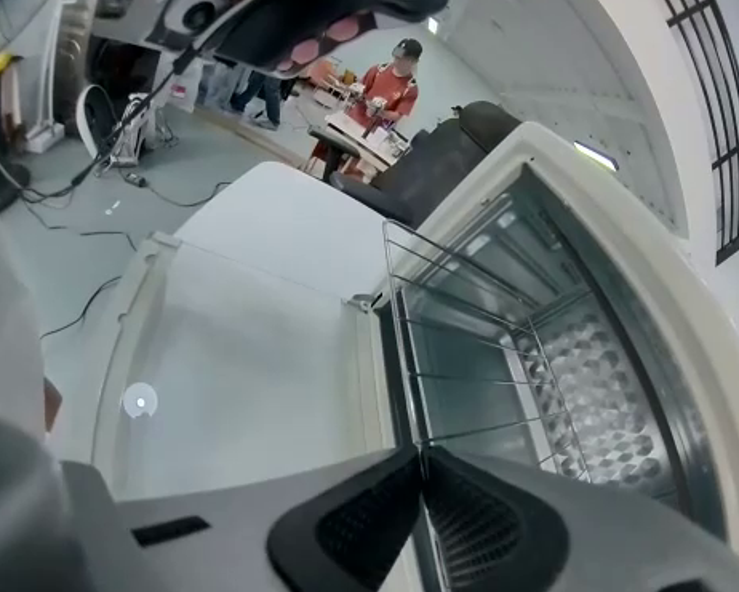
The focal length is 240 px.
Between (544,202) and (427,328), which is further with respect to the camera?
(427,328)

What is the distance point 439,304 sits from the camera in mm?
260

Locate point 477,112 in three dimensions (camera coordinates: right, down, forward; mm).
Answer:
(372, -722, 755)

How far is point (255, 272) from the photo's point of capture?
10.04 inches

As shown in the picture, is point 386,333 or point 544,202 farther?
point 386,333

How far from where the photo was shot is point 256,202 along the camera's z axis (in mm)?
326

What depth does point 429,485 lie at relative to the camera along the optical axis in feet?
0.276

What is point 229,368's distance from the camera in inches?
7.32

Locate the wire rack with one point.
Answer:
[471,376]

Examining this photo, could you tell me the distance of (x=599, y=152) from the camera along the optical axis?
234.5cm

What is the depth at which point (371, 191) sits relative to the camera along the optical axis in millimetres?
571

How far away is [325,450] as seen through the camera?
0.177 meters

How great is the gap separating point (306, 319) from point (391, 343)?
9.4cm

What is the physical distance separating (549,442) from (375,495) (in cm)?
32.8

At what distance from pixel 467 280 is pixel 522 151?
0.138 m

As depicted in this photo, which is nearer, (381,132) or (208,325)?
(208,325)

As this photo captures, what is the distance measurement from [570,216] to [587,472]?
326 mm

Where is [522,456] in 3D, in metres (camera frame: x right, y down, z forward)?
(0.173, 0.189, 0.204)
